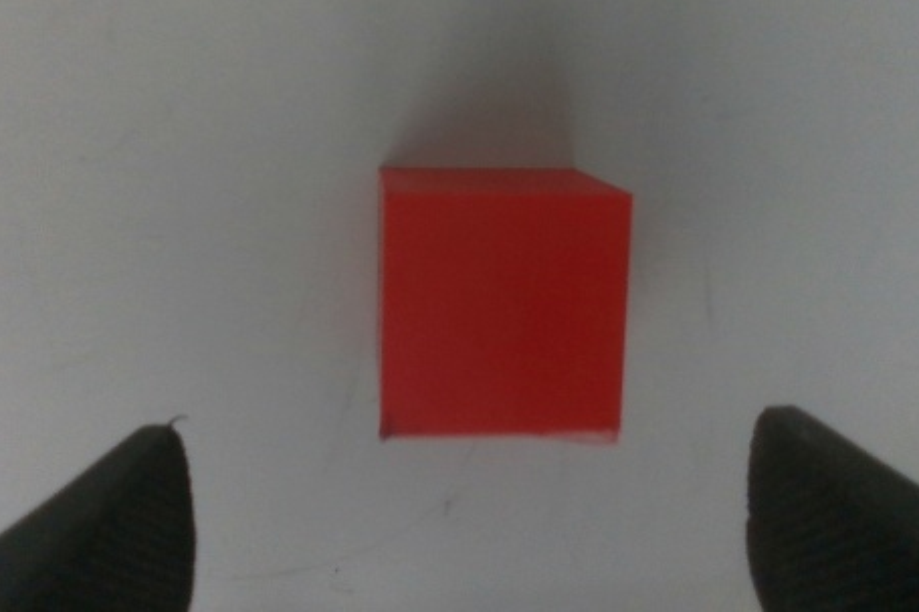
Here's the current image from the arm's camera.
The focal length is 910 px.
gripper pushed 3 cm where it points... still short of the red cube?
yes
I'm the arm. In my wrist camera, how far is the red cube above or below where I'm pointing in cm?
0.2 up
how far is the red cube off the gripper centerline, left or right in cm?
0.8 right
